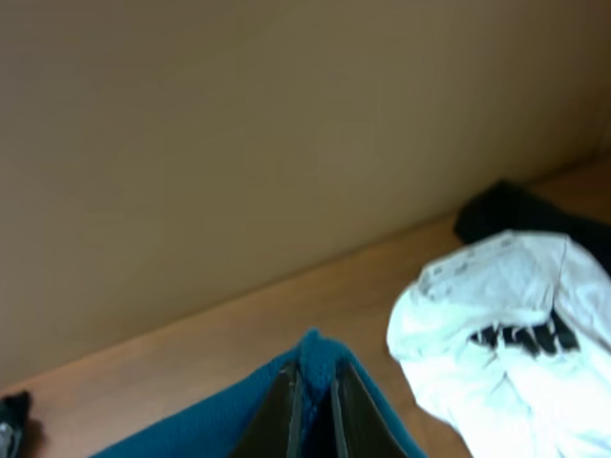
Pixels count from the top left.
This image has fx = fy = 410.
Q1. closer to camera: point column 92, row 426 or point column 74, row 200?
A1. Point column 74, row 200 is closer to the camera.

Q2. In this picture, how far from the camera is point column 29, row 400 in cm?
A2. It's roughly 78.9 cm from the lens.

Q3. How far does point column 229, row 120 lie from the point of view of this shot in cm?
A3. Approximately 48.6 cm.

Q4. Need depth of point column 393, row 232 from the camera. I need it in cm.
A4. I'd say 73.3 cm.

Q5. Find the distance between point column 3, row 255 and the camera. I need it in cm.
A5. About 57.2 cm.

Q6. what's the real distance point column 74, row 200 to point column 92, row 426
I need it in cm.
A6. Roughly 41.6 cm in a straight line.

